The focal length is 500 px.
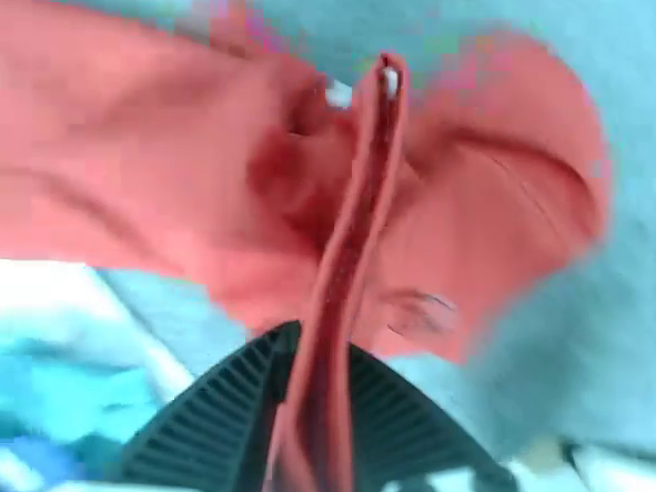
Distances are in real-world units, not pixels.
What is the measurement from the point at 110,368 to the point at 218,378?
15.5 cm

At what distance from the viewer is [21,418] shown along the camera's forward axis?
211 millimetres

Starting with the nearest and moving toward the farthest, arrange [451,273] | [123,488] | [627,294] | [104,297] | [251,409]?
1. [123,488]
2. [251,409]
3. [451,273]
4. [627,294]
5. [104,297]

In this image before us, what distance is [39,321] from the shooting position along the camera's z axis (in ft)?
0.839

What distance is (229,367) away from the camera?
10.9cm

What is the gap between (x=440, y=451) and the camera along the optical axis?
8.4cm

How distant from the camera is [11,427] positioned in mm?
209

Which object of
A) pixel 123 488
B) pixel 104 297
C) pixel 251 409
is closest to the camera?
pixel 123 488

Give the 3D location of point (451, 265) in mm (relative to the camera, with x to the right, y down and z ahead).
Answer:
(49, 8, 201)

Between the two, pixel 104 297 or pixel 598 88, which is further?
pixel 104 297

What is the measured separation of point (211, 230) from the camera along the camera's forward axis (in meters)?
0.200

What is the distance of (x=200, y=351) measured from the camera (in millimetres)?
262

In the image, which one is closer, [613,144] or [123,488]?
[123,488]

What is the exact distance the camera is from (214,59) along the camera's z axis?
20.2 centimetres

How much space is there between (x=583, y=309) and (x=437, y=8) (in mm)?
147

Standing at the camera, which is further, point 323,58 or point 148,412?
point 148,412

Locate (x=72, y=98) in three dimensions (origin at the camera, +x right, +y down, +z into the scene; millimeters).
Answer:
(-108, -62, 214)

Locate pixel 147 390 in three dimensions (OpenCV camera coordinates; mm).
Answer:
(-88, 70, 245)

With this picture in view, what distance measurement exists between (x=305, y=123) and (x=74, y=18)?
0.106m

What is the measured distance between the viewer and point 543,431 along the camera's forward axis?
0.790ft

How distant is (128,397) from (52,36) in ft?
0.534

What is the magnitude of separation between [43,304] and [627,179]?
11.01 inches

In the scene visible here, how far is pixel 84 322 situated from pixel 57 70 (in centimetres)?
12.2
